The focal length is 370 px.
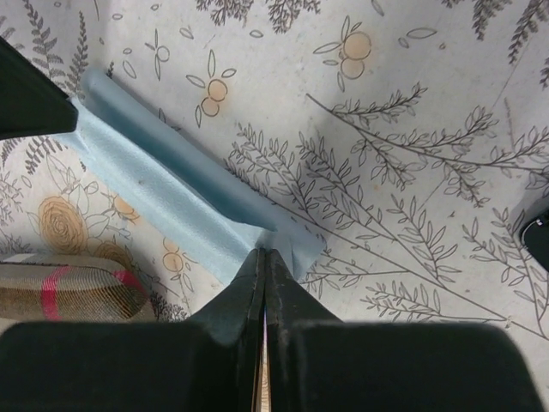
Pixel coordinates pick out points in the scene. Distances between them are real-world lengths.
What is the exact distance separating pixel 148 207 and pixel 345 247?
97 millimetres

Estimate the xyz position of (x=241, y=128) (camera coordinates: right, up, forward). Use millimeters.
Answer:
(-14, 34, 162)

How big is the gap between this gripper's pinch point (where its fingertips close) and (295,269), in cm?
2.4

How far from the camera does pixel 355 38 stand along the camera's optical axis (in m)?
0.14

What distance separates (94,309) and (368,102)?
15.5cm

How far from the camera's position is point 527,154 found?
12.8cm

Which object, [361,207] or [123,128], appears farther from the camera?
[123,128]

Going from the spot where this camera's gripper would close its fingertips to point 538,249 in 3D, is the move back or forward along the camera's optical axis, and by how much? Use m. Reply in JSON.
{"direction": "back", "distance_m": 0.023}

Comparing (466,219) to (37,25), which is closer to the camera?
(466,219)

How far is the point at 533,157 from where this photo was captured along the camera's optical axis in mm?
127

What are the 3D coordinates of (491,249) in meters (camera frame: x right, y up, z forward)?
(0.081, -0.016, 0.139)

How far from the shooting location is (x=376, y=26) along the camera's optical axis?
0.13m

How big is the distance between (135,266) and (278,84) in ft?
0.42

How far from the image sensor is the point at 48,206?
21.9 cm

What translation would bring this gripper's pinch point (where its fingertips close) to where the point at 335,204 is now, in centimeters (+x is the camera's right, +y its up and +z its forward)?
(2.9, 2.1, 0.7)

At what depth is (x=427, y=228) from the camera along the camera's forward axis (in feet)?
0.48

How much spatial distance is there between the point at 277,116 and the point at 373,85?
0.04 m

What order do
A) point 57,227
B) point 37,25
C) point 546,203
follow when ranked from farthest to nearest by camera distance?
1. point 57,227
2. point 37,25
3. point 546,203

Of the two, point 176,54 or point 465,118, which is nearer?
point 465,118

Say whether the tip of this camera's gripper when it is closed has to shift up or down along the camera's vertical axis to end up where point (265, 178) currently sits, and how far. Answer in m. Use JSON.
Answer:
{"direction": "up", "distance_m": 0.032}

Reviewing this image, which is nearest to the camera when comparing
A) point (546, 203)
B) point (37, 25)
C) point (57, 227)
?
point (546, 203)

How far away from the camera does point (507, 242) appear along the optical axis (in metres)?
0.14

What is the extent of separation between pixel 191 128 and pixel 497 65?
122mm

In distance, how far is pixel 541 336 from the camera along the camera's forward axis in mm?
141

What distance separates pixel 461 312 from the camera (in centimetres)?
14.9

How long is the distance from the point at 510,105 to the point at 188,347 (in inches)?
5.35

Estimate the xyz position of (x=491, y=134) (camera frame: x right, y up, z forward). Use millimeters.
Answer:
(75, 25, 130)
